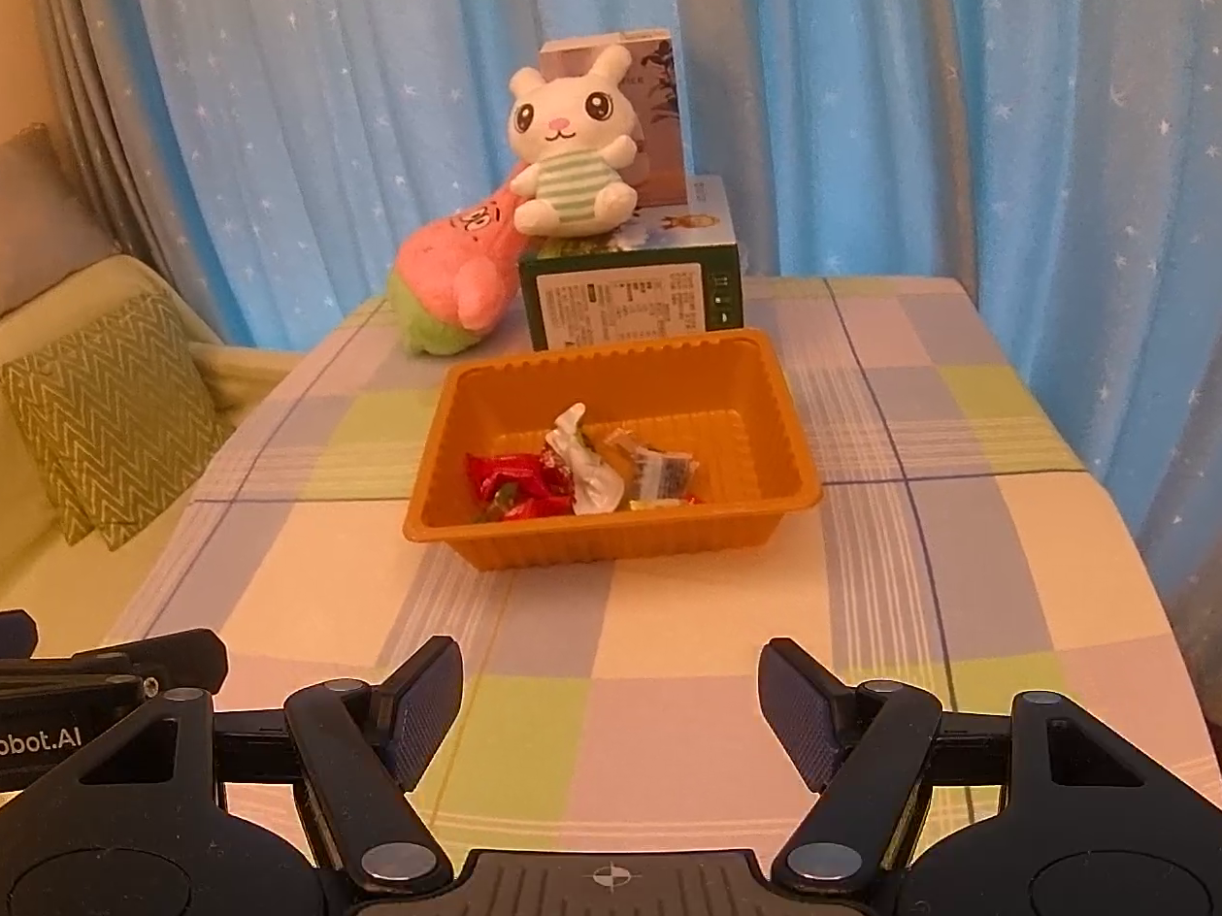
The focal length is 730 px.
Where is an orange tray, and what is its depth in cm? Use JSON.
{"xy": [711, 396], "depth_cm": 61.8}
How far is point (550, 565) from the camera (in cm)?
51.3
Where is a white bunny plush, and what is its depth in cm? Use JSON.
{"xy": [572, 124], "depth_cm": 60.9}
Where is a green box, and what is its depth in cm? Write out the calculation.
Pixel: (669, 273)
Endpoints: (520, 279), (738, 248)
Size in the image = √((738 - 520)² + (279 - 248)²) = 220 px
Physical size ≈ 20.2 cm
Distance from the camera = focal length × physical size / size in the image = 730 × 20.2 / 220 = 67.0 cm
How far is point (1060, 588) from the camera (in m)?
0.425
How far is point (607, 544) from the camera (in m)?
0.492
